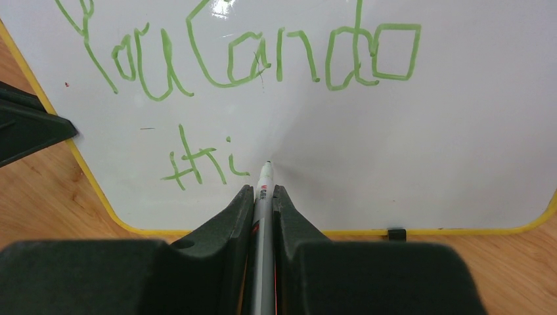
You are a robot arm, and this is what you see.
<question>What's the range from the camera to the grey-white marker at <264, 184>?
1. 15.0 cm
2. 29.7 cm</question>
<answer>1</answer>
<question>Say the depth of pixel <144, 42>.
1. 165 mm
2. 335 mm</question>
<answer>1</answer>
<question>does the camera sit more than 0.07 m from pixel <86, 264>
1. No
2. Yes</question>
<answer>1</answer>
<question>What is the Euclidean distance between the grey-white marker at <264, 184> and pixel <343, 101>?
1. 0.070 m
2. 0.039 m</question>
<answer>1</answer>
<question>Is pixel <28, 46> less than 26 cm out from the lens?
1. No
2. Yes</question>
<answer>2</answer>
